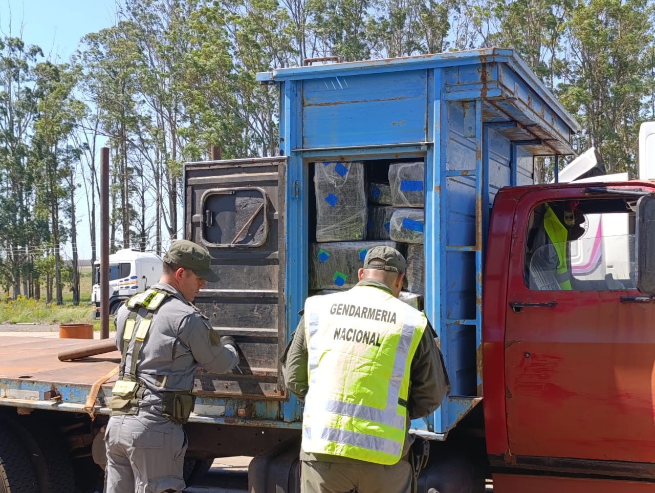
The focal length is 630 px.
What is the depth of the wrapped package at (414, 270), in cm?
329.5
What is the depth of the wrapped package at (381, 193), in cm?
351.4
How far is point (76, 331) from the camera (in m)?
6.457
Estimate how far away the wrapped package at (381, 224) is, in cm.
348.8
